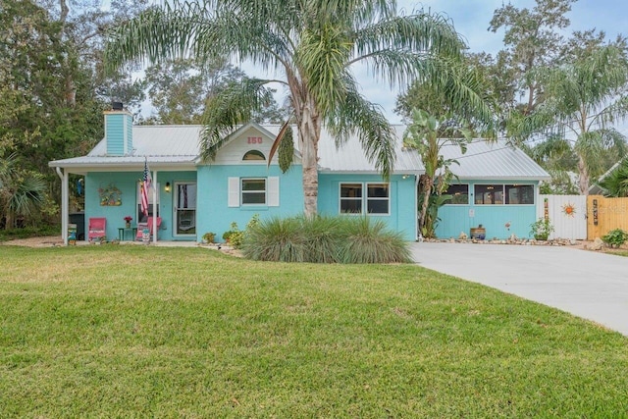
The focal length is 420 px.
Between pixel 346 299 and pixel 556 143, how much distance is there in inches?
612

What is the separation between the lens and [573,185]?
26.2 metres

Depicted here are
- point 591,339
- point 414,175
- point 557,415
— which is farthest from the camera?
point 414,175

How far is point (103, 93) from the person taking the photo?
87.1 ft

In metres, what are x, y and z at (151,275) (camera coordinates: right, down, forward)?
(-2.44, 0.99, 6.36)

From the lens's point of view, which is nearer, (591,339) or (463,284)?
(591,339)

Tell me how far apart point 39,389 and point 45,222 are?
1915 centimetres

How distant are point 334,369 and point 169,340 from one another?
5.28 feet

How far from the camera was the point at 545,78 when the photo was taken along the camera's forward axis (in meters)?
16.6

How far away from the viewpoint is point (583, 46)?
78.6 ft

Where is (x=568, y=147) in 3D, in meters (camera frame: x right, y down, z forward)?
(10.30, -2.50, 17.12)

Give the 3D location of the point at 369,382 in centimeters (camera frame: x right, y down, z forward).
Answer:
(42, 132, 324)

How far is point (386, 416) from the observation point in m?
2.85

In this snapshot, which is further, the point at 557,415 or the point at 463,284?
the point at 463,284

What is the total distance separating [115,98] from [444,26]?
2413 centimetres

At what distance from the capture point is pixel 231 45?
9375 mm

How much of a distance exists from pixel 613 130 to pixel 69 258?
60.6 ft

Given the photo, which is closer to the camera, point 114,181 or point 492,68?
point 114,181

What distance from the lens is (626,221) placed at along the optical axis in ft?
47.4

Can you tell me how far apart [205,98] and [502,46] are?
19.4 m

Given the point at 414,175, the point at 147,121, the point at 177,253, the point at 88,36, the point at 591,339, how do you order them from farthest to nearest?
the point at 147,121 > the point at 88,36 > the point at 414,175 > the point at 177,253 > the point at 591,339

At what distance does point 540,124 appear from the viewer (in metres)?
16.4

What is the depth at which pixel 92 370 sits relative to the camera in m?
3.39
